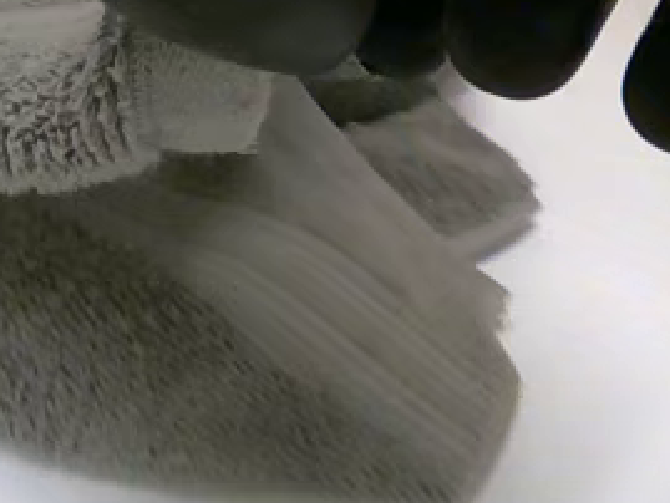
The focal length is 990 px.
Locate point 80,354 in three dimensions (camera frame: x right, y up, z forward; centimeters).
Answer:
(-6.1, -2.4, 24.2)

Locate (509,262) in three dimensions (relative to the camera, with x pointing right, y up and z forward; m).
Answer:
(0.067, -0.004, 0.375)

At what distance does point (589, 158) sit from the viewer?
1.511ft

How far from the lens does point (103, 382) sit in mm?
244

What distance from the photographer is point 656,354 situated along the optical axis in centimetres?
37.0

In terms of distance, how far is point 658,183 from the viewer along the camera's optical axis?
1.544 ft

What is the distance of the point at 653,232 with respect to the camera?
1.422ft

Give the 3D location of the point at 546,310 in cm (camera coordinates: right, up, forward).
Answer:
(7.8, -2.1, 36.3)

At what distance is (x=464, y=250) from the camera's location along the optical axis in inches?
14.17

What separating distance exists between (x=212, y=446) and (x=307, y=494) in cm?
2.9

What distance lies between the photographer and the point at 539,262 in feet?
1.257

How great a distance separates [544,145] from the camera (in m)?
0.451

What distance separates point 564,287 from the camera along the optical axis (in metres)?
0.377
